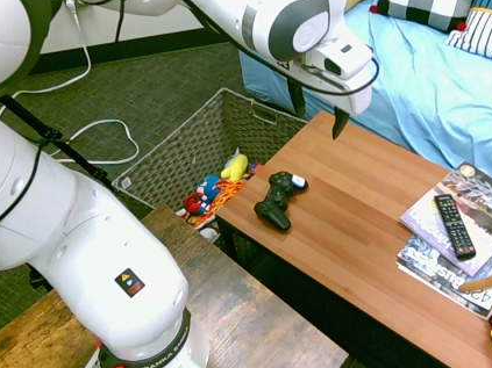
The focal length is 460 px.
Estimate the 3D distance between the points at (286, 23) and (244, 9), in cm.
6.2
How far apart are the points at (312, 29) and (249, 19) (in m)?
0.081
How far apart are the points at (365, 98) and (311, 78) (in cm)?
10.2
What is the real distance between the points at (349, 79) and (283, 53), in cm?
13.7
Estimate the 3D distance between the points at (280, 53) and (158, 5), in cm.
21.2
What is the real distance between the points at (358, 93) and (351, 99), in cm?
1.7
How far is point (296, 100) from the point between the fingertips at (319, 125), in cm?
6.5
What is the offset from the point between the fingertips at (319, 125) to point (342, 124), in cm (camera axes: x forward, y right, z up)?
-5.2, 4.0, 0.0
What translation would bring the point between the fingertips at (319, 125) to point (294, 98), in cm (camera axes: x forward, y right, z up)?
-1.8, -4.5, 5.1
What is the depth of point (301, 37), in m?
0.582
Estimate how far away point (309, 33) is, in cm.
58.9
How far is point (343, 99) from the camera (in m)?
0.729
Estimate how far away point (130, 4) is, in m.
0.381
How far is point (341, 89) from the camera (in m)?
0.720
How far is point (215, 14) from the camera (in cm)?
60.8
